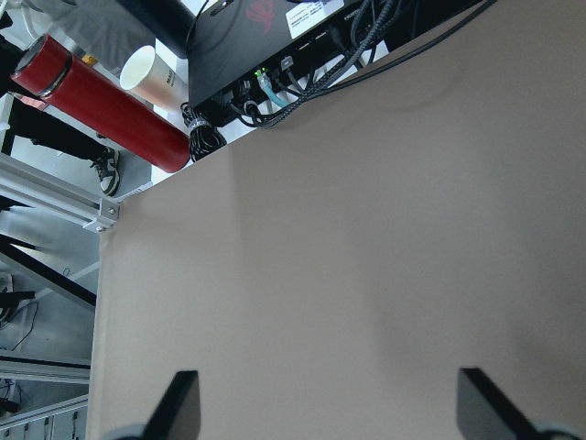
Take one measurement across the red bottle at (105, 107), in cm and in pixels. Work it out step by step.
True span: about 5.8 cm
Endpoints: (91, 128), (119, 88)
Span in pixels = sqrt((119 - 91)^2 + (128 - 88)^2) = 49 px
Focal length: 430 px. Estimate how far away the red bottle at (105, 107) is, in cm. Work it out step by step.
Depth = focal length * true span / span in pixels = 430 * 5.8 / 49 = 50.9 cm
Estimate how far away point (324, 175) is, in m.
0.378
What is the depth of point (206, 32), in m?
0.591
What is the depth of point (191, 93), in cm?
56.4
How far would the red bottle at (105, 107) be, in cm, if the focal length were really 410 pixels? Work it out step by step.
Depth = focal length * true span / span in pixels = 410 * 5.8 / 49 = 48.5 cm
